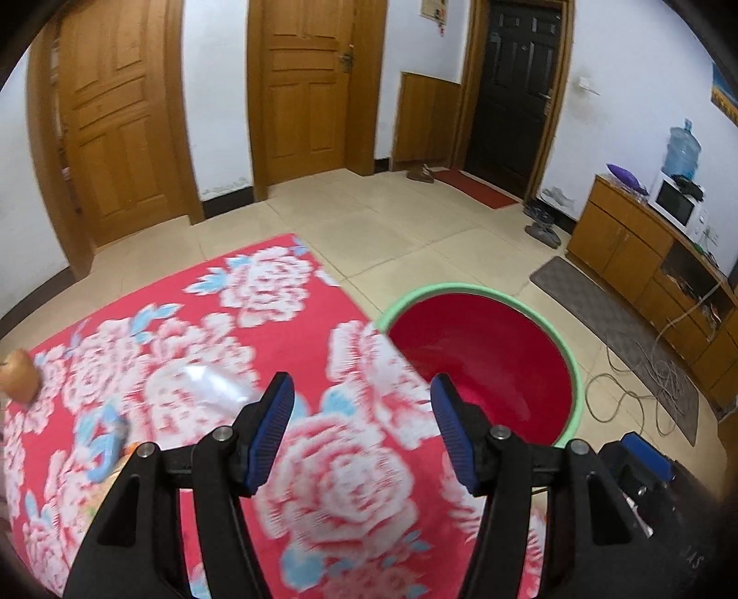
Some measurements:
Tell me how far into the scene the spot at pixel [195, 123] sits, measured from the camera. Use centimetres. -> I'd say 109.8 centimetres.
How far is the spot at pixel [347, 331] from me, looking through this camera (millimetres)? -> Somewhere near 269 millimetres.
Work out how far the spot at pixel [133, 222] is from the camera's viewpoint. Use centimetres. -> It's about 135.3 centimetres away.
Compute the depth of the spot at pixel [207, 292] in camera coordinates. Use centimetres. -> It's about 29.6 centimetres away.
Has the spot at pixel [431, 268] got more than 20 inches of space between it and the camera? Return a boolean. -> true
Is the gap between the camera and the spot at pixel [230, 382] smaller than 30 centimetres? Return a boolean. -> true
